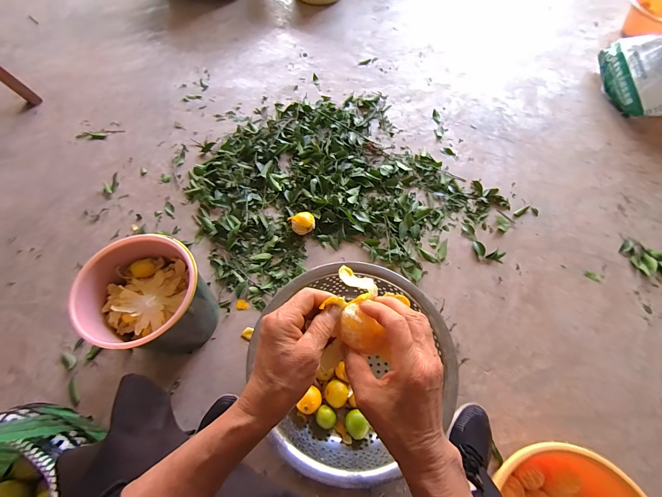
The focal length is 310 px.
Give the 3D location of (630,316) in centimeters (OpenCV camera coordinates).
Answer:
(78.8, 17.9, 81.5)

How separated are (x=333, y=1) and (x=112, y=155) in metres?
1.217

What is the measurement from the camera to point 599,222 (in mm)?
949

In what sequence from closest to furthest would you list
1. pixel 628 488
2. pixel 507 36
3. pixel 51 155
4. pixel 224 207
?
pixel 628 488, pixel 224 207, pixel 51 155, pixel 507 36

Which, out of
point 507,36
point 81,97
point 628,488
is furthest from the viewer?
point 507,36

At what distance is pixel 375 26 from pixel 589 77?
3.011ft

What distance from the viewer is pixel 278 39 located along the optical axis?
4.404 ft

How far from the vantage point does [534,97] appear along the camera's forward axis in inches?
46.97

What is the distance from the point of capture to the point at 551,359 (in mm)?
758

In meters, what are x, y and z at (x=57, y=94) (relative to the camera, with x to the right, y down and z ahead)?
(-1.007, -0.566, 1.139)

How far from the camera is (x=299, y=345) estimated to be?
0.891 feet

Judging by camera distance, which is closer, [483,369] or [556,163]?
[483,369]

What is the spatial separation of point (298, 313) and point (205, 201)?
2.546 ft

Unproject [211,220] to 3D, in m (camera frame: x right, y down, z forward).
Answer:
(-0.352, -0.081, 0.914)

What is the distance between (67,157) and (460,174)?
130.1 cm

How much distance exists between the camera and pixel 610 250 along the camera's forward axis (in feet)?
2.974

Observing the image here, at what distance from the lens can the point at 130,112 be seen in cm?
110.6

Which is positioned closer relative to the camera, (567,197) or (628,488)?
(628,488)

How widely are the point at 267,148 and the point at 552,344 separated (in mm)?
988

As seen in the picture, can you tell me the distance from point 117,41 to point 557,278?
71.32 inches

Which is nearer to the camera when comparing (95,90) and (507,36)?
(95,90)

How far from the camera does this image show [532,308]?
82.0 centimetres

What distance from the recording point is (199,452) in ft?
0.815
